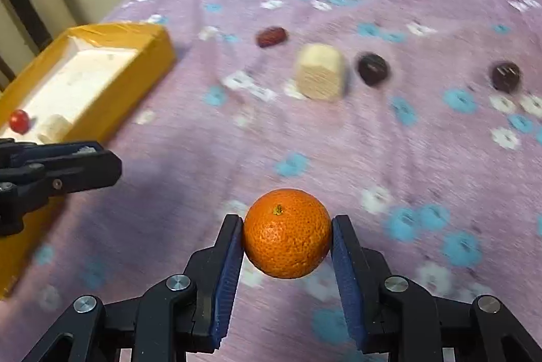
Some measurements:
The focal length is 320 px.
Q1. Compute the depth of the orange in camera coordinates. Roughly is fine.
A1. approximately 11 centimeters

Q2. Hey, how wide's the orange? Roughly is fine.
A2. approximately 3 centimeters

Q3. camera to the purple floral cloth distance pls
Roughly is fine.
A3. approximately 14 centimeters

